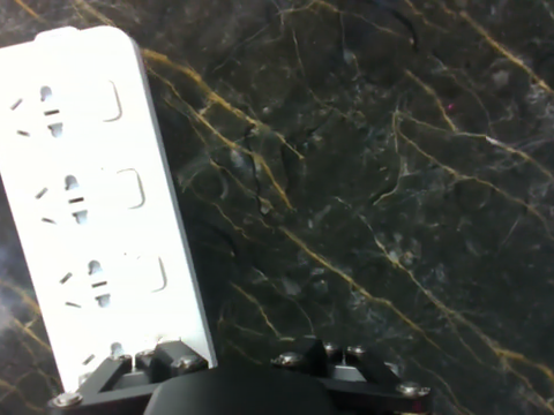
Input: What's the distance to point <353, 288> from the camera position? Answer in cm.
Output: 29.2
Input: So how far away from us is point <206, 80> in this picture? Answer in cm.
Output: 27.0
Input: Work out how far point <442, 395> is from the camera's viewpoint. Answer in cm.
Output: 30.6
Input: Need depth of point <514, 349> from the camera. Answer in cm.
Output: 30.6
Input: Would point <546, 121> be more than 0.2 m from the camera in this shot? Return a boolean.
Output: true
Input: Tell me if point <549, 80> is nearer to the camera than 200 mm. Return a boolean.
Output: false
